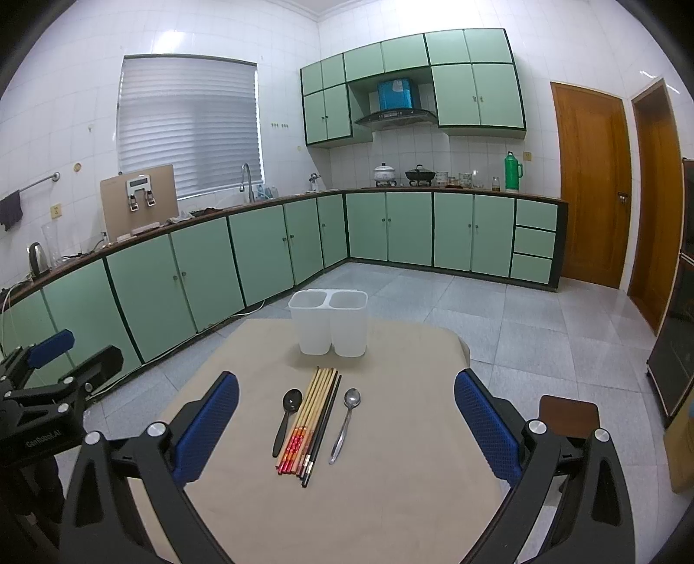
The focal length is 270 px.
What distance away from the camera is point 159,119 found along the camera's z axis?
1.327 meters

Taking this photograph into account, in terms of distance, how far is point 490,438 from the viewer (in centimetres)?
7.8

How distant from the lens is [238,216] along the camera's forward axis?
1652 mm

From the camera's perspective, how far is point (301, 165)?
2709 millimetres

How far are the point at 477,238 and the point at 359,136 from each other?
161.4cm

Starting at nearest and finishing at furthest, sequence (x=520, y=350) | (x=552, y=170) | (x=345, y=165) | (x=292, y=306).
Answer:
(x=292, y=306) → (x=520, y=350) → (x=552, y=170) → (x=345, y=165)

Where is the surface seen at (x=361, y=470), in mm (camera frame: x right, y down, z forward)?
(19, 234, 300)

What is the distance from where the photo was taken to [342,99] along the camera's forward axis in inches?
87.46

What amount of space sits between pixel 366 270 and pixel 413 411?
2.217 metres

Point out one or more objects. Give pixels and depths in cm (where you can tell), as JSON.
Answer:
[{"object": "brown rounded stool seat", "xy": [568, 414]}, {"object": "holder", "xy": [328, 323], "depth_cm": 51.5}, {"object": "polished metal spoon", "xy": [345, 425], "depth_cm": 37.7}, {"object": "black spoon", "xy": [286, 419], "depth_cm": 38.9}]

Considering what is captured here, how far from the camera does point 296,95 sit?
93.11 inches

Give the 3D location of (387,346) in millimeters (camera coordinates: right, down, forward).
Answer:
(88, 111, 563)

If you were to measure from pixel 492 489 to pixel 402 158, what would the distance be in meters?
2.950

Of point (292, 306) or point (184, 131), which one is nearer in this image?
point (292, 306)

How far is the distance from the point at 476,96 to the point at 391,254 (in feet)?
5.734

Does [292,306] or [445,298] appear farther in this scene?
[445,298]

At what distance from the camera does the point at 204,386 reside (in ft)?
1.532

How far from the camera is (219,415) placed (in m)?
0.091
